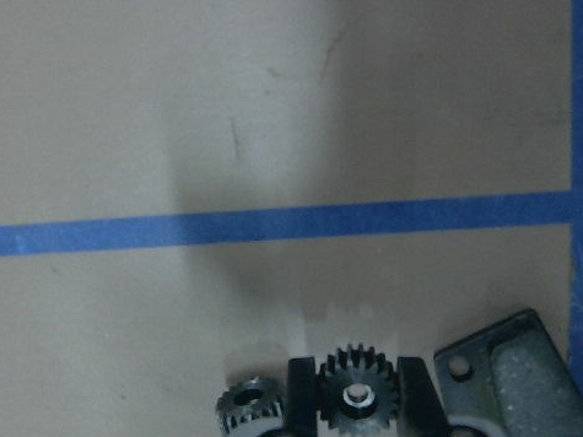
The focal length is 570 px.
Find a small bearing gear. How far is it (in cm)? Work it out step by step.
Pixel: (359, 392)
Endpoints: (359, 345), (359, 435)
Size in the image = 435 − 345 = 90 px
True size ≈ 2.3 cm
Distance from the camera = focal length × true size ÷ size in the image = 570 × 2.3 ÷ 90 = 14.6 cm
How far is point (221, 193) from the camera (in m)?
0.169
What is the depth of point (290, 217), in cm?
17.0
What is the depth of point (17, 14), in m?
0.159
